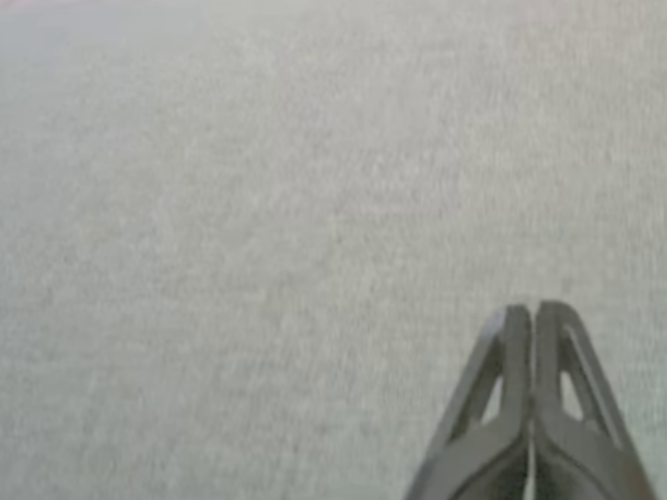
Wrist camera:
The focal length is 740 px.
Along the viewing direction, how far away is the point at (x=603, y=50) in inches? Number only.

10.2

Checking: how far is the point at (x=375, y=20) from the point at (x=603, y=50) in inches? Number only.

4.5

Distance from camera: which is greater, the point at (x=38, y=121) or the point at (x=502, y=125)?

point at (x=38, y=121)

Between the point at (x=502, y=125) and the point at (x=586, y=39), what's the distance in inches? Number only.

2.4

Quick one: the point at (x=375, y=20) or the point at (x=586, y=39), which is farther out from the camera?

point at (x=375, y=20)

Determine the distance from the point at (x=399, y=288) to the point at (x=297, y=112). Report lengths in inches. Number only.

4.3

